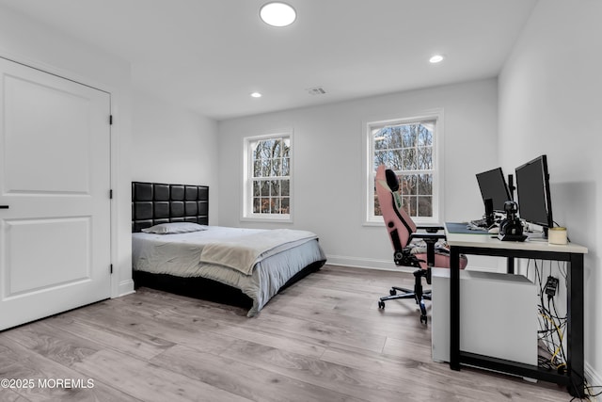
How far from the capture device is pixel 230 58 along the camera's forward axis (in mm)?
3002

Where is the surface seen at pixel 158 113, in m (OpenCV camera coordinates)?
(-2.10, -1.29, 4.19)

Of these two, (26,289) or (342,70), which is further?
(342,70)

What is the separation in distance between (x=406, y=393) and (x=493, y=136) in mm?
3245

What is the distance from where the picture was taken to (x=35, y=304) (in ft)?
7.55

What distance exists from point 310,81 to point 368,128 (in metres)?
1.13

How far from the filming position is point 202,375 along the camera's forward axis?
160cm

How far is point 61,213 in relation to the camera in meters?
2.46

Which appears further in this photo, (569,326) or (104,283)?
(104,283)

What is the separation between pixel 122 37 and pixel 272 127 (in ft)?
8.23

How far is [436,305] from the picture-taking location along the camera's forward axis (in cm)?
174

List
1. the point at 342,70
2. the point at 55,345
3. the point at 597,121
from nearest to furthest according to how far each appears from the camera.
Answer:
1. the point at 597,121
2. the point at 55,345
3. the point at 342,70

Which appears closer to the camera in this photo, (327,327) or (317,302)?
(327,327)

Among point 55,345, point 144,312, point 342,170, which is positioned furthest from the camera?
point 342,170

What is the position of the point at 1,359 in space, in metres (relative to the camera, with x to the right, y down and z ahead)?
(-1.86, 0.98, 1.77)

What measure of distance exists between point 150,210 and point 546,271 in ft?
14.0

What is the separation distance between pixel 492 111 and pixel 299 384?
3680 mm

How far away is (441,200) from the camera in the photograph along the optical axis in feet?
12.2

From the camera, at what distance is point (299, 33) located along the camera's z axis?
8.28 ft

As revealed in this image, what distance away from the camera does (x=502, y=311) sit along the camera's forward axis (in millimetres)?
1599

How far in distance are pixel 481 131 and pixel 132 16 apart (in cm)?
385

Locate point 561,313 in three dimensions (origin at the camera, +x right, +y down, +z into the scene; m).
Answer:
(1.61, 0.69, 1.77)

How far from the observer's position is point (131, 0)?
210 cm
